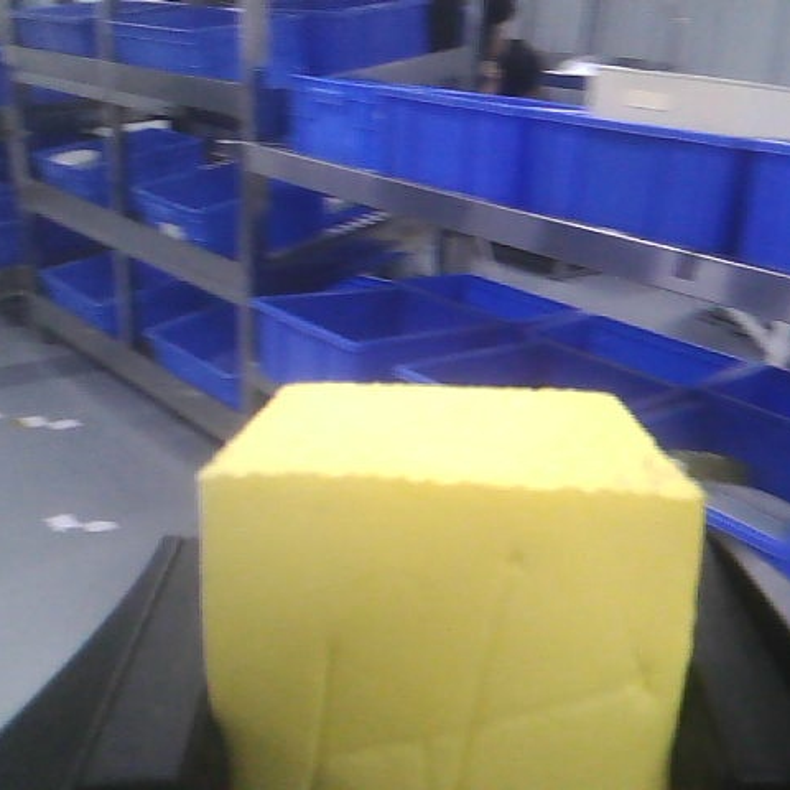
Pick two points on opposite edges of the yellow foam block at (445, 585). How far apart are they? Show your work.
Actual span ~ 5.0 cm
Edge pixels: (201, 585), (697, 585)
Span in the image = 697 - 201 = 496 px
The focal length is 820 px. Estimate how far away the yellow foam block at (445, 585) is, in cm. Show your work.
Depth = focal length * actual span / span in the image = 820 * 5.0 / 496 = 8.3 cm
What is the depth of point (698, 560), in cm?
8.3
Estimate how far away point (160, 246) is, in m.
2.229
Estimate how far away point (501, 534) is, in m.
0.080
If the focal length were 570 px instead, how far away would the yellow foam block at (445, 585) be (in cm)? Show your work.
Depth = focal length * actual span / span in the image = 570 * 5.0 / 496 = 5.7 cm
